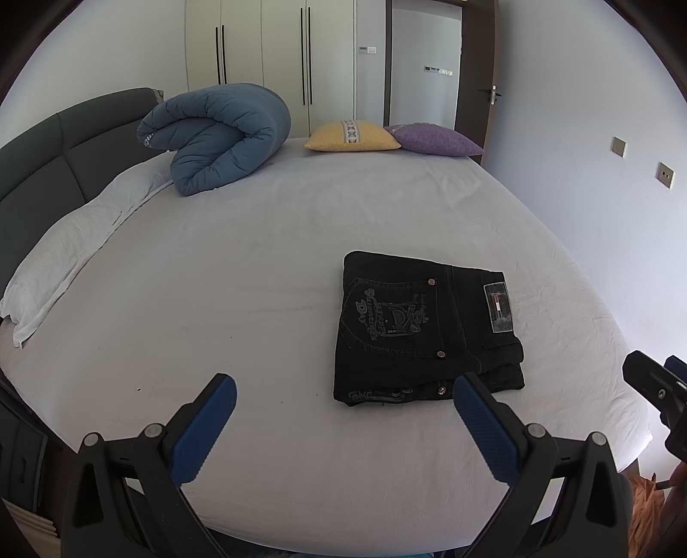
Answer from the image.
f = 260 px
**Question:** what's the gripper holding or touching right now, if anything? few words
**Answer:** nothing, jaws are open

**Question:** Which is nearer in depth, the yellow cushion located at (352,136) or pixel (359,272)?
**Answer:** pixel (359,272)

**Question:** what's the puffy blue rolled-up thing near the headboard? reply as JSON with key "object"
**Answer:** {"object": "rolled duvet"}

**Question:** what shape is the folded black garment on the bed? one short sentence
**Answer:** It's folded into a rough rectangle.

